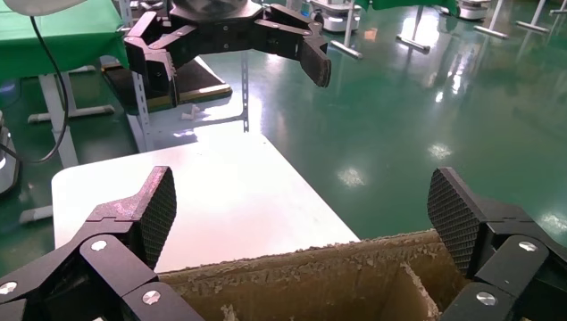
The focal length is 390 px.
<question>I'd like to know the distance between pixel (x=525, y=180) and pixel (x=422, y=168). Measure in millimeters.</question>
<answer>603</answer>
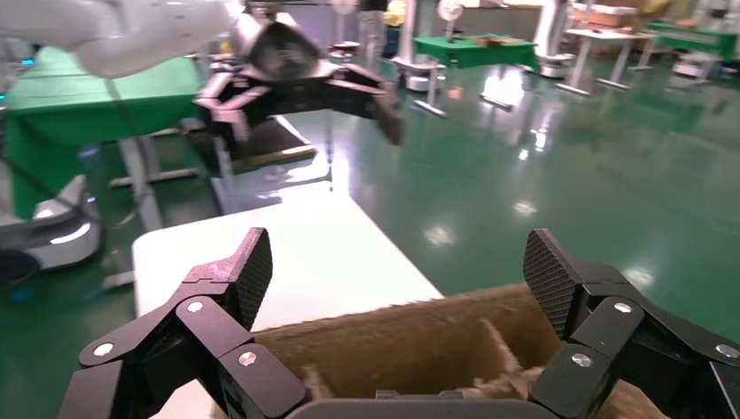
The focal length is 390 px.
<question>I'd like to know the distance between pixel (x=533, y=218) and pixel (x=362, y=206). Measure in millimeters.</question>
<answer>1086</answer>
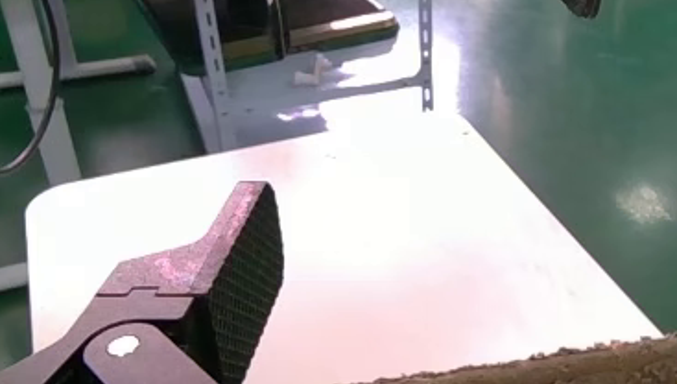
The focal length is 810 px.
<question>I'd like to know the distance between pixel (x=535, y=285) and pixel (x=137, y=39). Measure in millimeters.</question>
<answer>2236</answer>
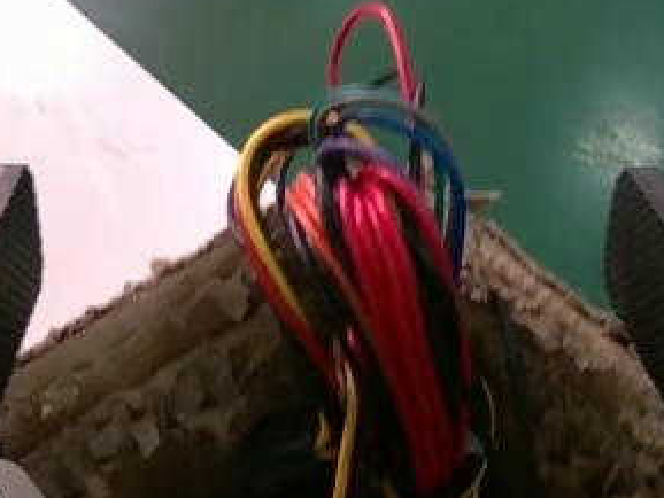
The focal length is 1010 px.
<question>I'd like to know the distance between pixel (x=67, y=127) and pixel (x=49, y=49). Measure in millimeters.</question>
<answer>77</answer>
